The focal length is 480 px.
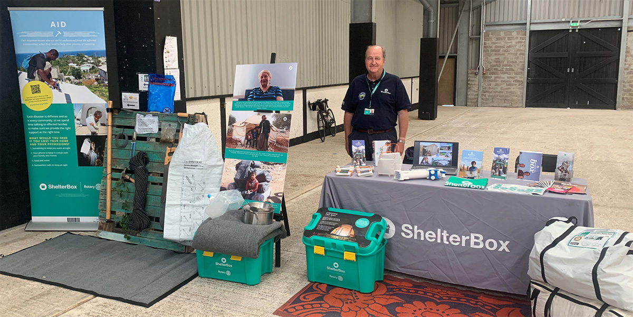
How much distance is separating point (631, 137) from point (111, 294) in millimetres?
10462

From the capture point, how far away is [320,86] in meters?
9.93

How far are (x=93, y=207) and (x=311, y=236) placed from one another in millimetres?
2290

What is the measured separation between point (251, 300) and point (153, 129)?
172 centimetres

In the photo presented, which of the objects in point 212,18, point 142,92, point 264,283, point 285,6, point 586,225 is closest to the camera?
point 586,225

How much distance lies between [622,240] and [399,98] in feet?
6.83

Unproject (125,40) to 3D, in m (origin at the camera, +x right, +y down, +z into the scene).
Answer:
(-1.64, -1.01, 4.09)

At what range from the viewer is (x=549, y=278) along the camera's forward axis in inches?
92.4

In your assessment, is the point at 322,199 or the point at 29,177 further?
the point at 29,177

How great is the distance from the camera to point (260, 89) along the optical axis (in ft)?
12.0

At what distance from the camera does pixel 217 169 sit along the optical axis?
12.0 ft

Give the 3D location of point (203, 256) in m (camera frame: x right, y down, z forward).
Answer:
(-0.76, 0.66, 3.22)

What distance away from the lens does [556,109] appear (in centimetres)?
1675

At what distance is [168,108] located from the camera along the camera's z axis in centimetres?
397

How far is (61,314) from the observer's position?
2.77 meters

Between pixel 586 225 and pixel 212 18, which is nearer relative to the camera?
pixel 586 225

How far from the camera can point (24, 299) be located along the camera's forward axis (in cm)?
296

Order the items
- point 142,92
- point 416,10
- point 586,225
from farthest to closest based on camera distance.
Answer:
1. point 416,10
2. point 142,92
3. point 586,225

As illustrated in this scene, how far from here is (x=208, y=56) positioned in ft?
21.5

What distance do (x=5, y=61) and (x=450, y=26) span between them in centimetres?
1665

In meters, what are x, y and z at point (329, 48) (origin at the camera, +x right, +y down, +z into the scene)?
(0.27, -2.31, 10.07)

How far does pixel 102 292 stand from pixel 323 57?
7.59 m

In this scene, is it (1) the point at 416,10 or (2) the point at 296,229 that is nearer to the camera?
(2) the point at 296,229
